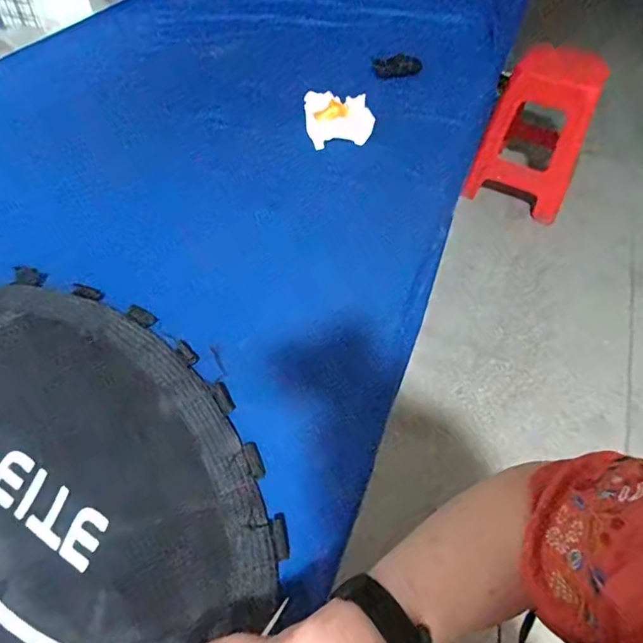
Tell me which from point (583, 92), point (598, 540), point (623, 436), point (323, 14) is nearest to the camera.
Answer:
point (598, 540)

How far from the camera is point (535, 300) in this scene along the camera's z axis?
164.4cm

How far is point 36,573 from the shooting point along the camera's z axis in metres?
0.409

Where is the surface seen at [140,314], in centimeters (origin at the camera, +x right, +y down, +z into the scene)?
(-21.9, -0.9, 58.5)

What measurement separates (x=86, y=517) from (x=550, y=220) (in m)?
1.930

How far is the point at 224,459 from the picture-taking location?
0.469m

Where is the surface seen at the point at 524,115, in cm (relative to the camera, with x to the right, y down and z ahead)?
(74.8, -75.7, 177.8)

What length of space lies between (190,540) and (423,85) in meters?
0.998

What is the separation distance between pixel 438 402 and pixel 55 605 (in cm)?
117.5

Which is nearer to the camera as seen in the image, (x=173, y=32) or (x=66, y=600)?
(x=66, y=600)

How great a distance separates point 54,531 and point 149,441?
0.356 ft

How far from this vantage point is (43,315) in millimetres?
578

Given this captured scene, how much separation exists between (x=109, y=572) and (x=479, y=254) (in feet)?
5.270

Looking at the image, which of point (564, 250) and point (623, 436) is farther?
point (564, 250)

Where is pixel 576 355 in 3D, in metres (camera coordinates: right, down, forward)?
(0.770, 0.104, 1.463)

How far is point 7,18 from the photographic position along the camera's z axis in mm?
1635

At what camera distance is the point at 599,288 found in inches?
64.06

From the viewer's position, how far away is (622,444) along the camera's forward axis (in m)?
1.335

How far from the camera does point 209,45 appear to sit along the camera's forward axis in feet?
3.704

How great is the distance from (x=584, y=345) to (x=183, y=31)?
138.8 cm

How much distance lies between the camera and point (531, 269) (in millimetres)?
1713

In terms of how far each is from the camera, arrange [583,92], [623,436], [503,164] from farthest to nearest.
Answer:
[503,164] → [583,92] → [623,436]
